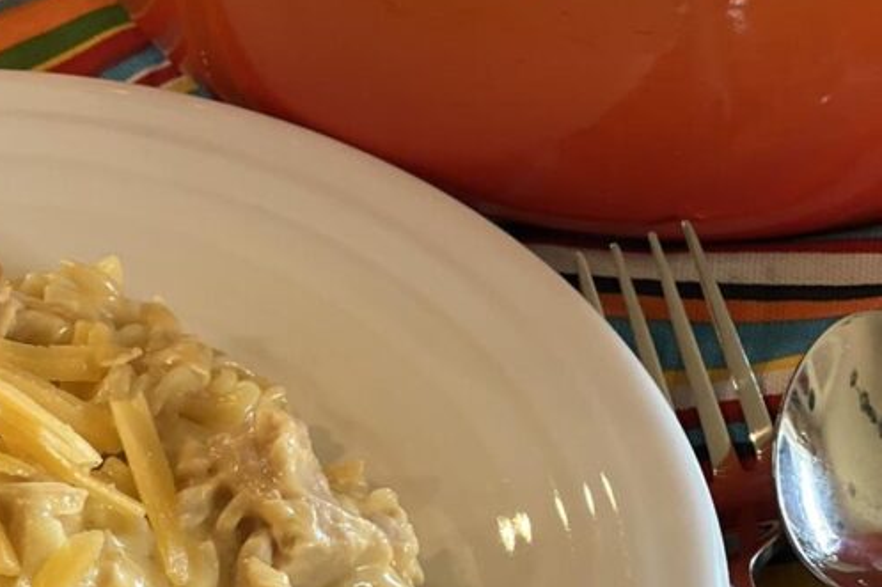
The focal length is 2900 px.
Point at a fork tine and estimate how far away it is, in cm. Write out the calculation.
Pixel: (693, 362)
Opposite edges: (652, 231), (723, 461)
Size in pixels = √((723 − 652)² + (461 − 231)²) = 241 px
Actual size ≈ 4.2 cm
Depth = focal length × actual size ÷ size in pixels = 2900 × 4.2 ÷ 241 = 50.5 cm
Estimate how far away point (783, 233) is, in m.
0.55
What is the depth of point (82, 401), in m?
0.45
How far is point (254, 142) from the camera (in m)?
0.52
